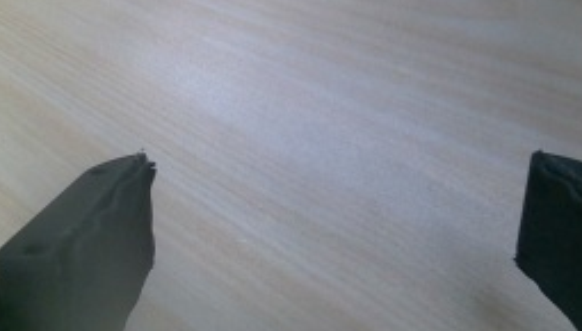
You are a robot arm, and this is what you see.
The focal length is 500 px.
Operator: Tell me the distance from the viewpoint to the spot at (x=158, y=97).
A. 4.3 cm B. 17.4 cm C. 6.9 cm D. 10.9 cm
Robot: B.
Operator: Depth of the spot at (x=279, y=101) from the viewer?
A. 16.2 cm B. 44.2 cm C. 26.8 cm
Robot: A.
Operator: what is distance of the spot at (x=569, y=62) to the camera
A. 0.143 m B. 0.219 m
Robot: A.
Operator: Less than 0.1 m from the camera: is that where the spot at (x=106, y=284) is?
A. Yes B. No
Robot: A.
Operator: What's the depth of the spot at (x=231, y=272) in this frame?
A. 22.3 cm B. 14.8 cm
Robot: B.
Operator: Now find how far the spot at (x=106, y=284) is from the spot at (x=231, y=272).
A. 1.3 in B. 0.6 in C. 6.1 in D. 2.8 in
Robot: D.
